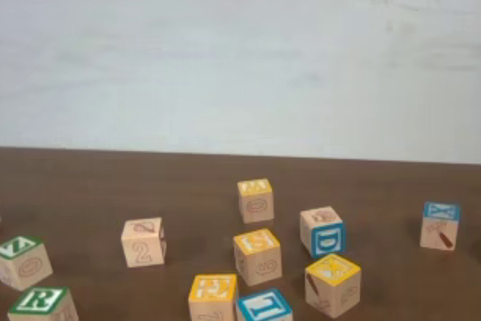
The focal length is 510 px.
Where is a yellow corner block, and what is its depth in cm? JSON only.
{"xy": [214, 287], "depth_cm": 35.5}
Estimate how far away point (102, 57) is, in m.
0.605
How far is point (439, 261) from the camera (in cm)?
43.4
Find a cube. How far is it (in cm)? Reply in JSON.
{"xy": [43, 312], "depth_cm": 33.8}
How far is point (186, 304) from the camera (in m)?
0.391
